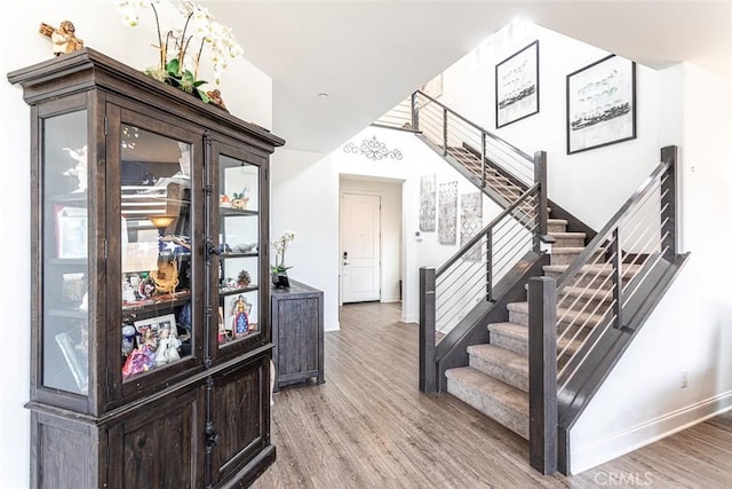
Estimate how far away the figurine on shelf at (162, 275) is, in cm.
162.1
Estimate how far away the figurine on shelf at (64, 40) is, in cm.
133.6
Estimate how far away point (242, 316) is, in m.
2.088
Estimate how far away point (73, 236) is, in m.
1.339
